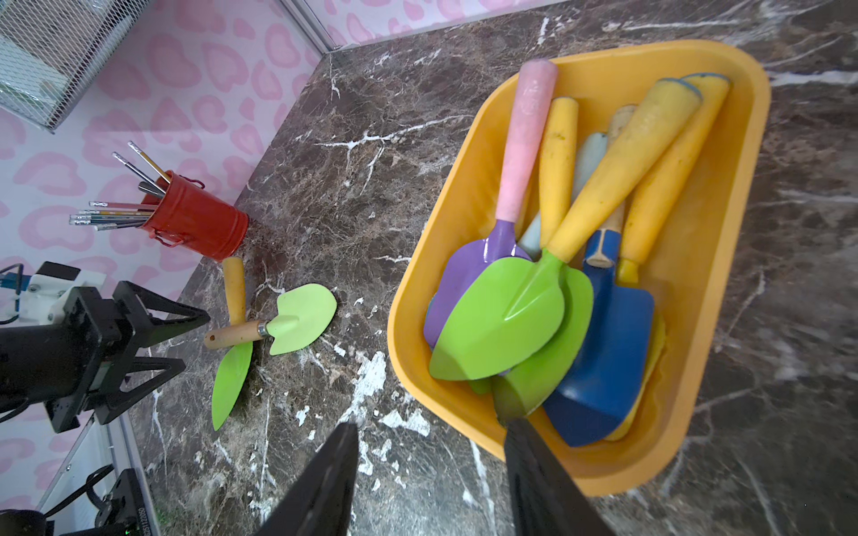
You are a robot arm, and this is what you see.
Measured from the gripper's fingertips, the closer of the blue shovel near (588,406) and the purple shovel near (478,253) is the blue shovel.
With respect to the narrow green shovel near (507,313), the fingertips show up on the left side of the frame.
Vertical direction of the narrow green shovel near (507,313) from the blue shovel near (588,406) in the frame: up
